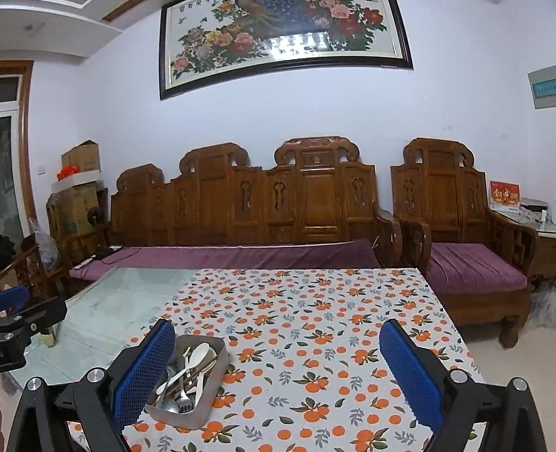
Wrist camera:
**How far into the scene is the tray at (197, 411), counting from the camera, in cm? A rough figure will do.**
Somewhere near 31 centimetres.

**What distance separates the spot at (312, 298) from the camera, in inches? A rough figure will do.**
28 inches or so.

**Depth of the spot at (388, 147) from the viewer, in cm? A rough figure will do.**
Somewhere near 144 centimetres.

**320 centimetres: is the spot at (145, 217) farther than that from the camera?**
No.

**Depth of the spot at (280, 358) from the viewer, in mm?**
Somewhere near 488 millimetres.

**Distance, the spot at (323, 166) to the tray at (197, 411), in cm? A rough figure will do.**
It comes to 144 centimetres.

